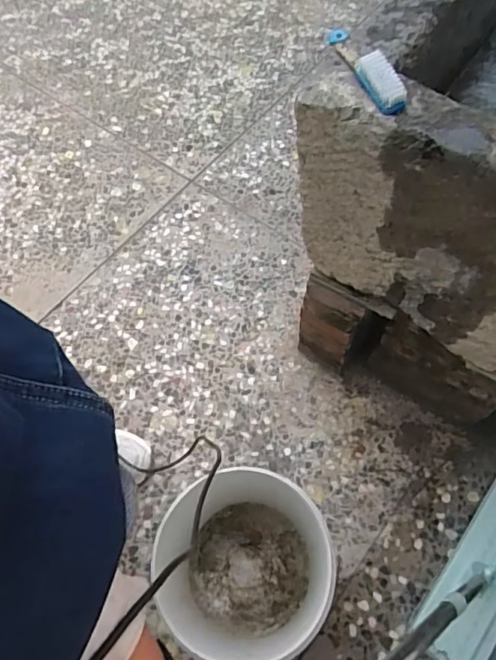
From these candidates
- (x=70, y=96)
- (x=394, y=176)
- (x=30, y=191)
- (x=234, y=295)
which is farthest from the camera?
(x=70, y=96)

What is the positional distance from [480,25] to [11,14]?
1.792m

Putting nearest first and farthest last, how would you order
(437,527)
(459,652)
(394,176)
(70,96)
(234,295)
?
1. (394,176)
2. (459,652)
3. (437,527)
4. (234,295)
5. (70,96)

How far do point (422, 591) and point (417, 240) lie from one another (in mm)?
677

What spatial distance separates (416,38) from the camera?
63.8cm

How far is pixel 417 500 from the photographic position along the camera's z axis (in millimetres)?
1064

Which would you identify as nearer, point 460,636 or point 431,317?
point 431,317

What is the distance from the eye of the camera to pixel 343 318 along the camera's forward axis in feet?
3.135

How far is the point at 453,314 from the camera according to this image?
743 mm

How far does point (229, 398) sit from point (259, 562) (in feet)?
1.091

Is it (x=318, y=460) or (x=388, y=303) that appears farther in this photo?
(x=318, y=460)

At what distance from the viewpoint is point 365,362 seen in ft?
3.776

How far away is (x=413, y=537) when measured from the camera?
103.4 centimetres

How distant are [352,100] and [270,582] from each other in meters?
0.846

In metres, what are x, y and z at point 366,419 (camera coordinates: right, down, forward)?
(0.252, 0.190, 1.136)

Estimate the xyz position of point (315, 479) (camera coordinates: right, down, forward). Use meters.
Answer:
(0.137, 0.304, 1.094)

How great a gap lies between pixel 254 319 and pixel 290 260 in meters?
0.193

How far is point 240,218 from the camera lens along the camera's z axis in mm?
1403

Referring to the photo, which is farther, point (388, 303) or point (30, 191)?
point (30, 191)

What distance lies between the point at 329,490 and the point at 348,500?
0.041 meters

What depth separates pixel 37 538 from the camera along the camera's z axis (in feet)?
0.815

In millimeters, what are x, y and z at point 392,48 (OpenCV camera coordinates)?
(181, -352, 639)

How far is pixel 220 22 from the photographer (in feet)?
5.970
